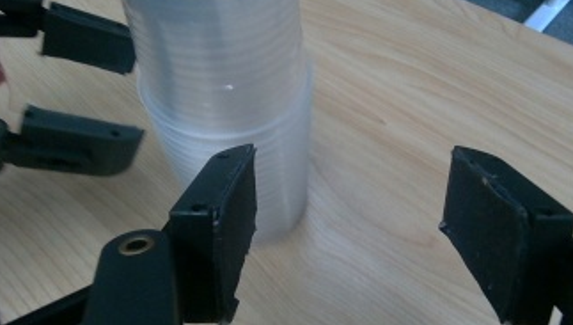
The spot at pixel 62,228 appears at a camera distance of 22.9 cm.
Looking through the camera, the spot at pixel 421,196 is about 23.5 cm away.
The depth gap between the spot at pixel 160,77 and the farther spot at pixel 325,130 is 13.3 cm.
The spot at pixel 59,221 has a depth from the camera of 23.1 cm.
From the lens, the spot at pixel 4,233 is about 22.7 cm away.
The camera is separated from the spot at pixel 265,98 by 13.8 cm.
A straight line from the spot at pixel 325,130 to the spot at pixel 265,98 would be 13.5 cm long.
